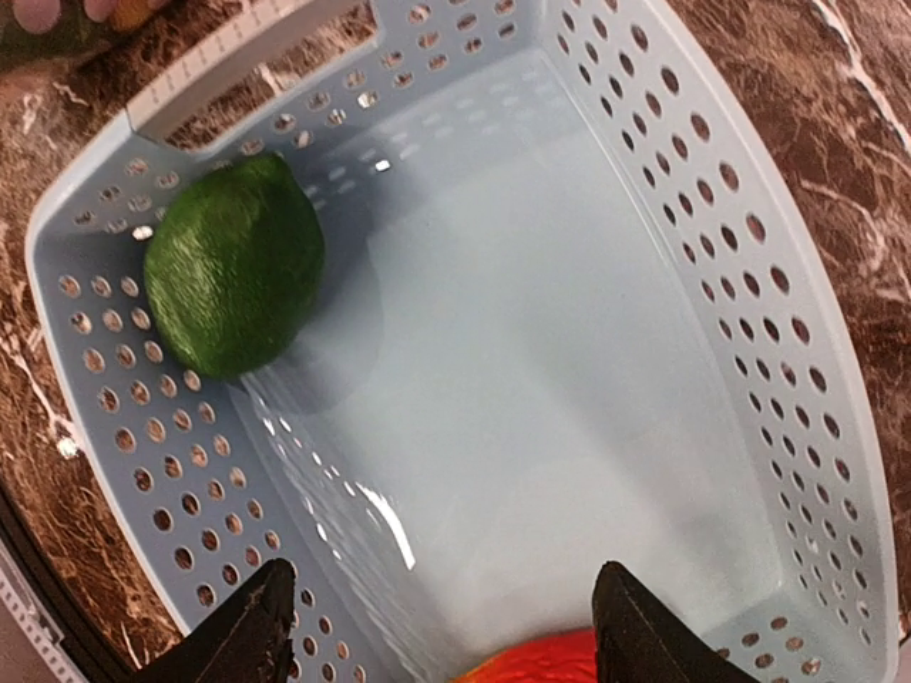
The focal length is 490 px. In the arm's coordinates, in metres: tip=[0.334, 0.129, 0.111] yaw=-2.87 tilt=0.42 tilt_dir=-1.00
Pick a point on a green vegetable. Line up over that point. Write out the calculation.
Green vegetable: pixel (235, 256)
Spot straight below the gripper: (476, 462)
Offset right in the picture ≈ -0.068 m
Offset up in the picture ≈ 0.076 m
Picture right, in the arm's axes = (cos(yaw), sin(yaw)) = (cos(-2.87), sin(-2.87)) = (-0.963, -0.268)
Picture up, in the arm's axes = (-sin(yaw), cos(yaw)) = (0.268, -0.963)
Move = offset right × picture right + offset up × picture up = -0.068 × (-0.963, -0.268) + 0.076 × (0.268, -0.963) = (0.086, -0.055) m
New position = tip + move = (0.334, 0.129) + (0.086, -0.055) = (0.420, 0.074) m
Distance to move = √(0.086² + (-0.055)²) = 0.102 m
Lined up to begin with (within 0.02 m)? 0.102 ≥ 0.02, so no
